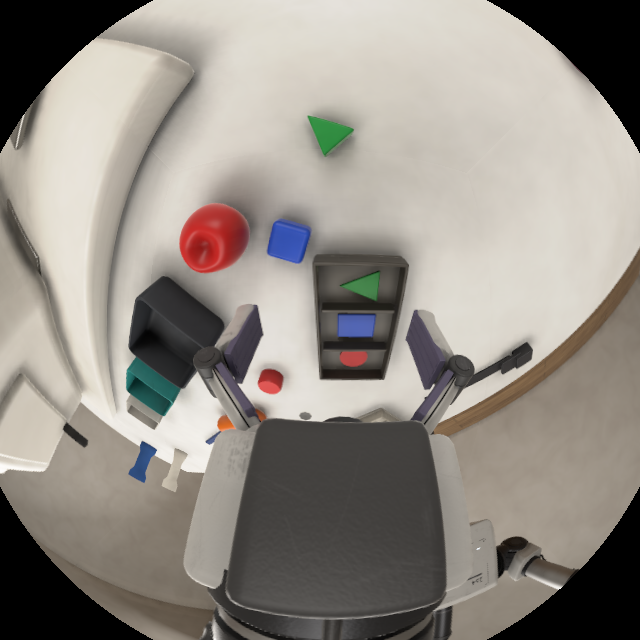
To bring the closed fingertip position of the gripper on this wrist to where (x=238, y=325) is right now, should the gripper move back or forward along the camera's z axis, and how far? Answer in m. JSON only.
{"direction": "back", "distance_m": 0.024}

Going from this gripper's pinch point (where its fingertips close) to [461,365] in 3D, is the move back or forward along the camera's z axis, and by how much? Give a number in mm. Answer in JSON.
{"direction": "back", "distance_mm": 50}

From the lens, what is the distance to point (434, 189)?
4.89 inches

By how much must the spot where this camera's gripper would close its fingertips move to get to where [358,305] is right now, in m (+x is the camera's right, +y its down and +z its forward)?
(0.022, -0.013, 0.041)

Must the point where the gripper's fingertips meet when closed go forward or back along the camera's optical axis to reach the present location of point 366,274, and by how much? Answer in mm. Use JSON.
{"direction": "forward", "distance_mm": 29}

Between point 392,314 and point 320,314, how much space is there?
0.064 metres

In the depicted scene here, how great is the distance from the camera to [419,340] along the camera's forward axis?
11.5 cm

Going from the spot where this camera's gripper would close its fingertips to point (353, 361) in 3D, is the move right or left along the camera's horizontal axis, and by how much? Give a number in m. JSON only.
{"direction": "right", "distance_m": 0.025}

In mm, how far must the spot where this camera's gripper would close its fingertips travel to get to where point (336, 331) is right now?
66

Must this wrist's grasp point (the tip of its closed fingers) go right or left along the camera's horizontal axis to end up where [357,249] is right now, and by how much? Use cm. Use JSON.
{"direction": "right", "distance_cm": 1.9}

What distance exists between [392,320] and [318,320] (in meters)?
0.066

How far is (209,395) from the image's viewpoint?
308mm

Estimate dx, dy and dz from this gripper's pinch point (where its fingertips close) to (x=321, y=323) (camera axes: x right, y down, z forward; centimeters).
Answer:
(-0.8, 0.2, 6.1)

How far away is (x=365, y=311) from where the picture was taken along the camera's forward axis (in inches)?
6.76

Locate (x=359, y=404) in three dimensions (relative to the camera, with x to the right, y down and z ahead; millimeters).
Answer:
(55, 119, 286)

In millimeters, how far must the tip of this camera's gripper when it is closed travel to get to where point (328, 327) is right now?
63

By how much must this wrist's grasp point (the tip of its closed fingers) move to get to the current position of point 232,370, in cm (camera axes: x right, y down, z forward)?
(-5.5, 2.5, -3.3)

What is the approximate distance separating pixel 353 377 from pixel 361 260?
127 millimetres

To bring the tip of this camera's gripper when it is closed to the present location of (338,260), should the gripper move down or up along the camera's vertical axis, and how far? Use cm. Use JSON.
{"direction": "up", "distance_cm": 4.3}

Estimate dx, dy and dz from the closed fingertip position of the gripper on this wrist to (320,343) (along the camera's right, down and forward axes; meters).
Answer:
(-0.009, 0.020, 0.059)
